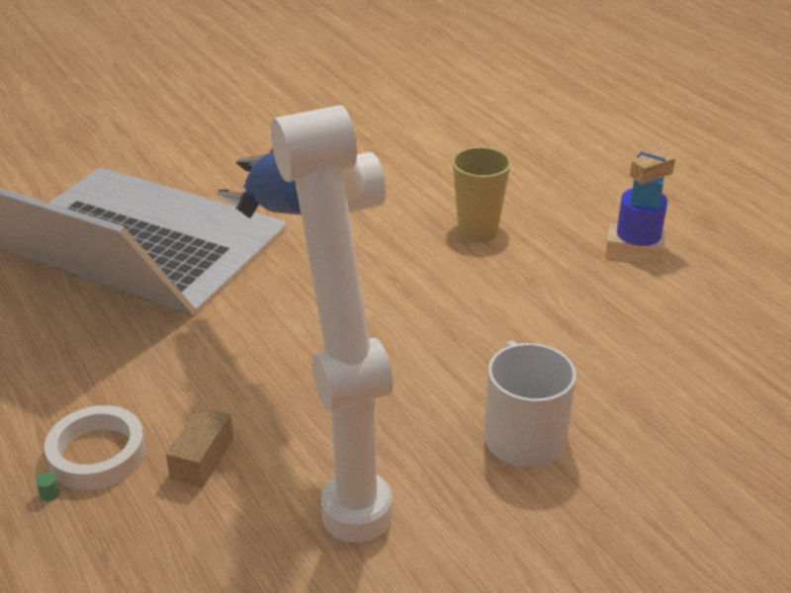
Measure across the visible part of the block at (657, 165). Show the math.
Actual span ~ 5.9 cm
Opposite edges: (630, 174), (675, 160)
Span in the image = sqrt((675 - 630)**2 + (174 - 160)**2) = 47 px
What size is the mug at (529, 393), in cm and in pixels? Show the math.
Actual span ~ 12.9 cm
Opposite edges: (522, 465), (534, 344)
Span in the image = sqrt((534 - 522)**2 + (465 - 344)**2) = 122 px
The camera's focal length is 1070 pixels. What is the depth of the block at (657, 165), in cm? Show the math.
Distance from the camera = focal length * actual span / span in the image = 1070 * 5.9 / 47 = 134.3 cm
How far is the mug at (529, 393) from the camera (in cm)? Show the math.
Distance from the camera = focal length * actual span / span in the image = 1070 * 12.9 / 122 = 113.1 cm
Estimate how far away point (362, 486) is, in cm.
102.2
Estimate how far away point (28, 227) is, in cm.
129.2
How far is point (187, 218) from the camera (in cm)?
149.3
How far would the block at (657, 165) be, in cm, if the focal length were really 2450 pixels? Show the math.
Distance from the camera = focal length * actual span / span in the image = 2450 * 5.9 / 47 = 307.6 cm
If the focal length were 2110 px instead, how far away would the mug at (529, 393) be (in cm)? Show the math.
Distance from the camera = focal length * actual span / span in the image = 2110 * 12.9 / 122 = 223.1 cm
